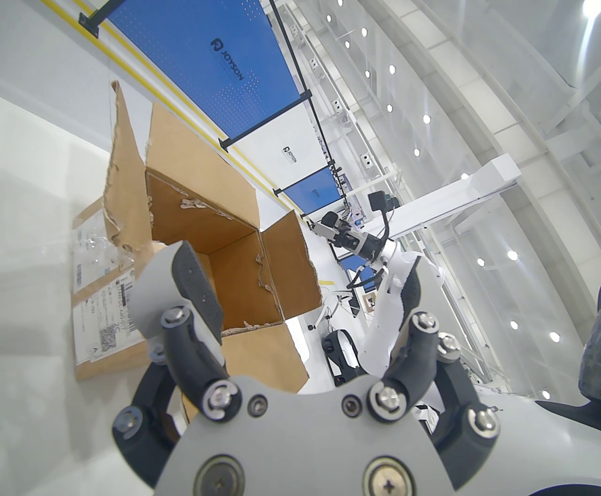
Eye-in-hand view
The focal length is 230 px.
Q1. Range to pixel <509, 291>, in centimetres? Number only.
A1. 630.1

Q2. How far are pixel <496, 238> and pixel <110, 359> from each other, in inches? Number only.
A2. 336.9

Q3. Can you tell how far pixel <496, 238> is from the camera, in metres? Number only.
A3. 6.443

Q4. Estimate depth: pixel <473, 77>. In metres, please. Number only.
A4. 5.642

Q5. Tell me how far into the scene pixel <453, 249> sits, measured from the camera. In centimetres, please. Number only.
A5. 691.7

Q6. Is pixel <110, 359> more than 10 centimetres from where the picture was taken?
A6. Yep.

